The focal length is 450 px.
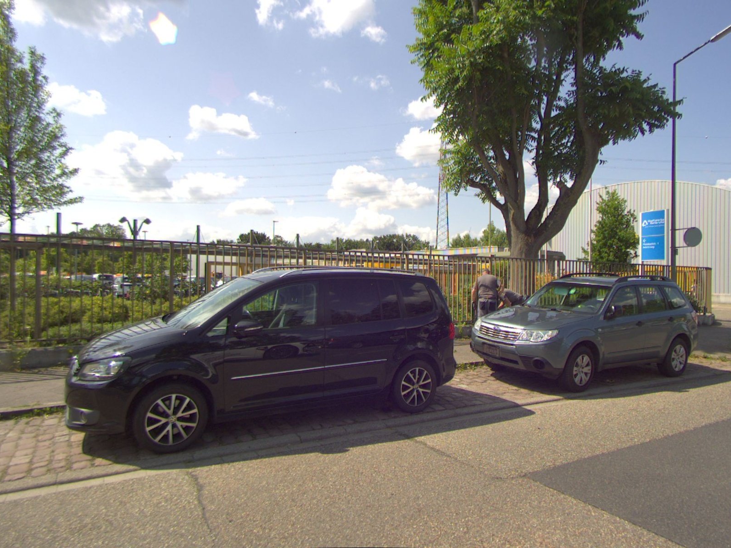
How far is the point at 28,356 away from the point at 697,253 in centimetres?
4078

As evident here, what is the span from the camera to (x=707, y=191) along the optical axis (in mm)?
33591

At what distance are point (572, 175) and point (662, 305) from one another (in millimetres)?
5798

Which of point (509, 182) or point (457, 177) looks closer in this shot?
point (509, 182)

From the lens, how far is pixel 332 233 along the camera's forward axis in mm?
24252

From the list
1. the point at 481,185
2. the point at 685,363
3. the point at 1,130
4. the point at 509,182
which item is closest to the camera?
the point at 1,130

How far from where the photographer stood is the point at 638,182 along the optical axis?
37153 millimetres

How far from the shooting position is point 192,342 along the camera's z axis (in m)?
4.09

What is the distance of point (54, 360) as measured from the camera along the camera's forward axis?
6.78 metres

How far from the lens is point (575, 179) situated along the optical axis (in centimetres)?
1241

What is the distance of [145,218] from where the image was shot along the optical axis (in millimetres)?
18120

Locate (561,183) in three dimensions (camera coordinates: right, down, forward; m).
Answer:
(5.54, -2.45, 12.68)

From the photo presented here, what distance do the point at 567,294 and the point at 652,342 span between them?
1580 mm

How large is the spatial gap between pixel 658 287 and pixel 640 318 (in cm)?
110

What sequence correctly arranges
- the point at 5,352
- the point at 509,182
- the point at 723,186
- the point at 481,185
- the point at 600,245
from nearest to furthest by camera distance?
1. the point at 5,352
2. the point at 509,182
3. the point at 481,185
4. the point at 600,245
5. the point at 723,186

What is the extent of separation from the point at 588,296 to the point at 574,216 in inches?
1404

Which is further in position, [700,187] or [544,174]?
[700,187]

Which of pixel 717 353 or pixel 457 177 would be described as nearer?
pixel 717 353

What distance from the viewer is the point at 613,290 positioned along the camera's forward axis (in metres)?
7.72

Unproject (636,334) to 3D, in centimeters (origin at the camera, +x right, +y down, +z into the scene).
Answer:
(440, 95, 730)

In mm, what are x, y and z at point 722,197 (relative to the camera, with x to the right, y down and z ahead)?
(26157, -5404, 32909)

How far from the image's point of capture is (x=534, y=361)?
21.0 ft

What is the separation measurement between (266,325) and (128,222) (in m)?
15.9
